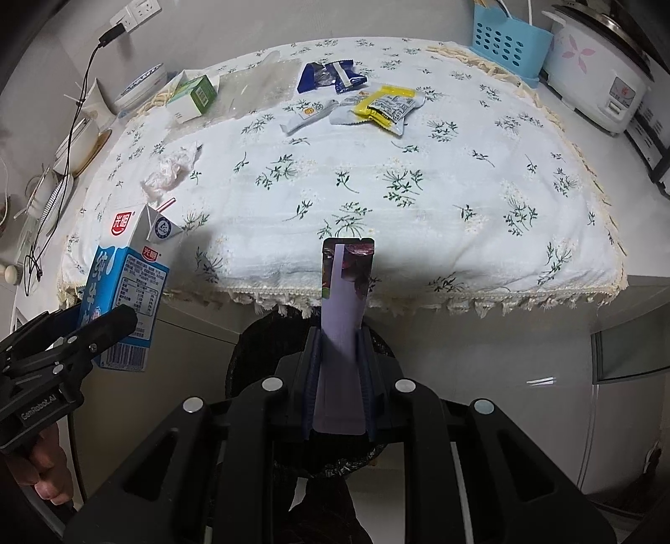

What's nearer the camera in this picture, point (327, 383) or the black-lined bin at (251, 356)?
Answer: point (327, 383)
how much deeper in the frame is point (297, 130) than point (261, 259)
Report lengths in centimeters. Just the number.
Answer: 6.0
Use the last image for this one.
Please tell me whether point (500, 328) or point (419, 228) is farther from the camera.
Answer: point (500, 328)
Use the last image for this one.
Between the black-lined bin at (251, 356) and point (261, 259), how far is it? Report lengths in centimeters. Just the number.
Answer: 26.8
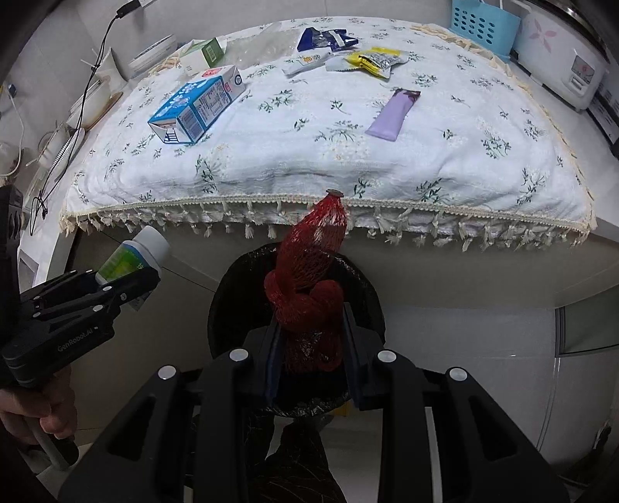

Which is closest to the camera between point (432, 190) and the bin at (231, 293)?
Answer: point (432, 190)
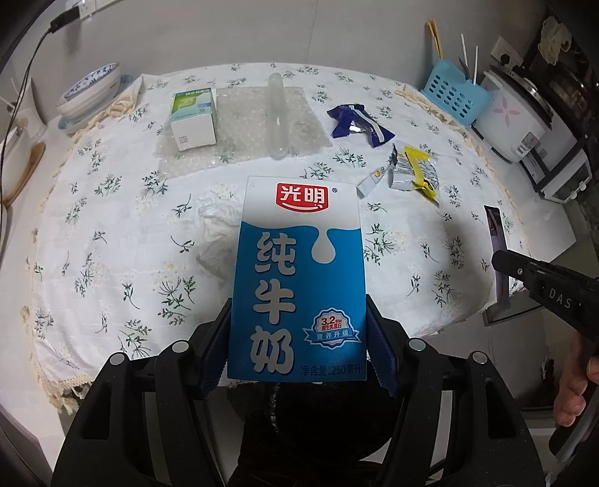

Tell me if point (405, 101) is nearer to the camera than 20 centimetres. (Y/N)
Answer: N
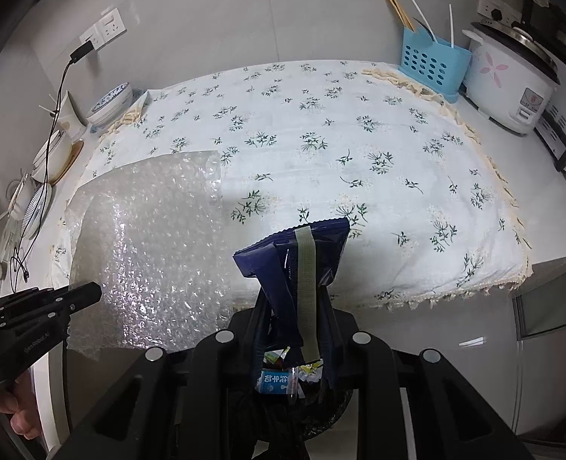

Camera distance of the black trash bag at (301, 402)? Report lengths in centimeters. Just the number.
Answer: 46.4
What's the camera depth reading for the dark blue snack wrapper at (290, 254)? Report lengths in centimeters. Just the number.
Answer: 11.8
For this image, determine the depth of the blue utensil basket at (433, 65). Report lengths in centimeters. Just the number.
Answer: 31.8
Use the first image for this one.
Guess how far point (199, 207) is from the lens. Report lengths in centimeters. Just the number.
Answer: 23.3
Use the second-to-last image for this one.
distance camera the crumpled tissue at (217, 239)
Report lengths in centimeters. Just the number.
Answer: 20.9
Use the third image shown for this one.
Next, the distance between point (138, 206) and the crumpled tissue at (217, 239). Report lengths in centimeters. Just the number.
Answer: 10.9
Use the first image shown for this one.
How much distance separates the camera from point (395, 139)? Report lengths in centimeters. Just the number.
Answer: 23.7
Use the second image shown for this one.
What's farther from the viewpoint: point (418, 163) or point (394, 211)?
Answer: point (394, 211)
